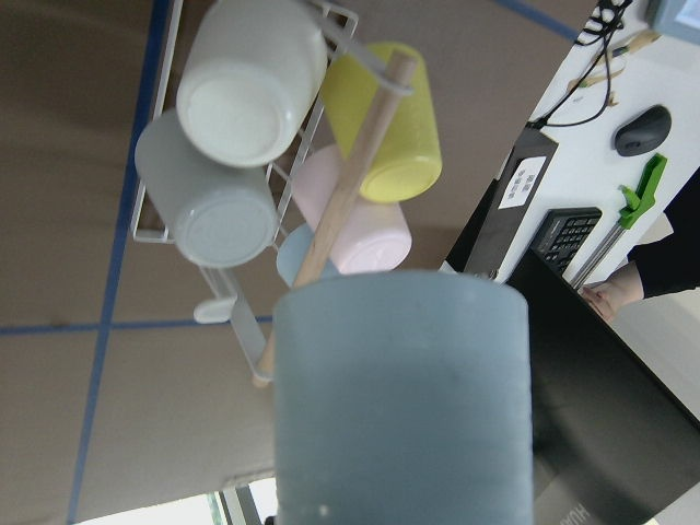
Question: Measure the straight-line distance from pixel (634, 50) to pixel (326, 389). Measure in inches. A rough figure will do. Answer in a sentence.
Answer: From pixel (634, 50) to pixel (326, 389) it is 32 inches.

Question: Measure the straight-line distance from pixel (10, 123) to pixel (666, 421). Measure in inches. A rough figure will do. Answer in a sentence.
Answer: From pixel (10, 123) to pixel (666, 421) it is 25 inches.

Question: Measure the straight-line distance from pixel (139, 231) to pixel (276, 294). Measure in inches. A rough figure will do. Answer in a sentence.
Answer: From pixel (139, 231) to pixel (276, 294) it is 7 inches.

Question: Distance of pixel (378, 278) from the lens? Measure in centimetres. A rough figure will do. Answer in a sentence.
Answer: Relative to the camera, pixel (378, 278) sits at a depth of 10 centimetres.

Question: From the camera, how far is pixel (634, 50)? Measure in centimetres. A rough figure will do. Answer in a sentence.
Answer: From where the picture was taken, pixel (634, 50) is about 71 centimetres away.

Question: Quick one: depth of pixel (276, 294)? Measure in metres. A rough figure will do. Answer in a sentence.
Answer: Pixel (276, 294) is at a depth of 0.57 metres.

